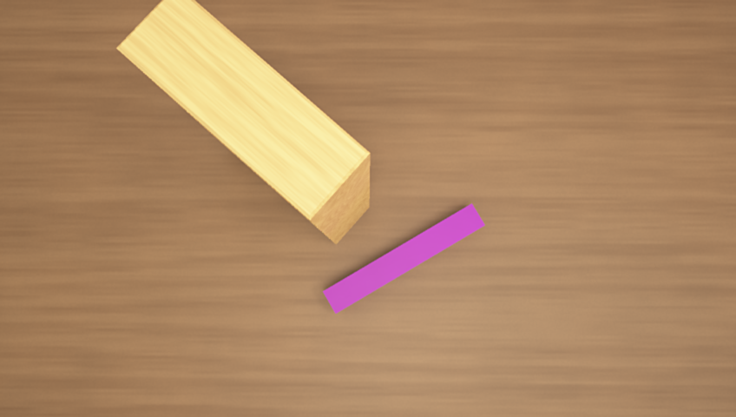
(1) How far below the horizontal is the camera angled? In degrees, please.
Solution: 84 deg.
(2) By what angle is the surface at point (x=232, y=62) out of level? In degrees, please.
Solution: 0 deg.
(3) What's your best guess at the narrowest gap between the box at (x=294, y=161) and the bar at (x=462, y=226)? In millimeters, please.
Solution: 15 mm.
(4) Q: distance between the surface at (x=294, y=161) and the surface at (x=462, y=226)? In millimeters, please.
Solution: 129 mm.
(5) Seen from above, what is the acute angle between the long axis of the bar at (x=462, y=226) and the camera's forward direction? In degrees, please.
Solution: 60 deg.
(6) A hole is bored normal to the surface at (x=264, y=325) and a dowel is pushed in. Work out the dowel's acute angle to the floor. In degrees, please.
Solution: 90 deg.
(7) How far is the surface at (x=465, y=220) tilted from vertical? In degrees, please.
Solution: 90 deg.
